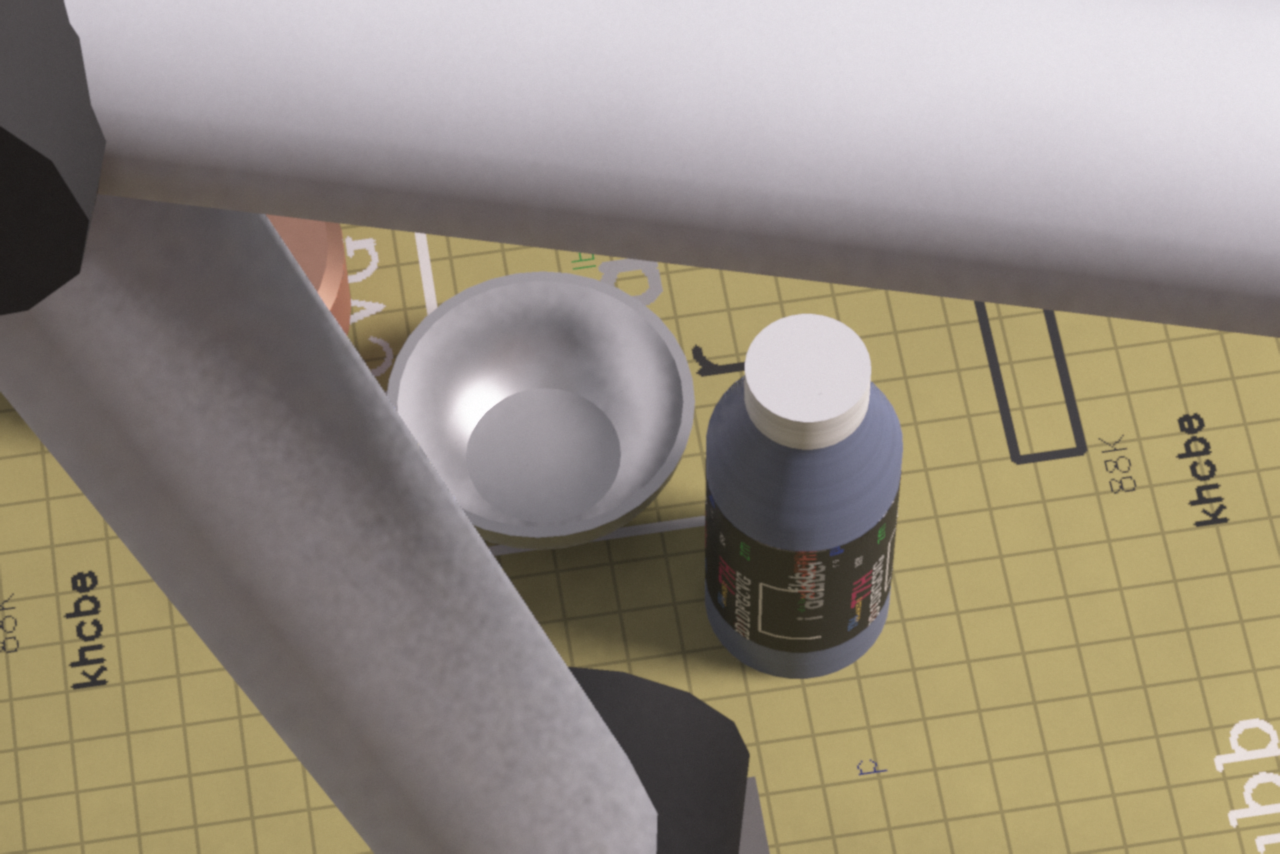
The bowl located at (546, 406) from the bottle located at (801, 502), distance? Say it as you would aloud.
One hundred thirty-one millimetres

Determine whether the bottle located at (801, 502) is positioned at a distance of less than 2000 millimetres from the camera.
Yes

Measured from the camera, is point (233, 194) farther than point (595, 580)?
No

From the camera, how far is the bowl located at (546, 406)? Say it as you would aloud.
One thousand one hundred thirty-three millimetres

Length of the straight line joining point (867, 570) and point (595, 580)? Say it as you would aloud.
Eighty-seven millimetres

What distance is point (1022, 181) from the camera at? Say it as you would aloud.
Five hundred ninety-six millimetres

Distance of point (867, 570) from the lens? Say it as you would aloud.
One thousand fifty-eight millimetres

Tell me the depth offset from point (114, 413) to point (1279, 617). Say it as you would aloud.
Four hundred fifty-one millimetres

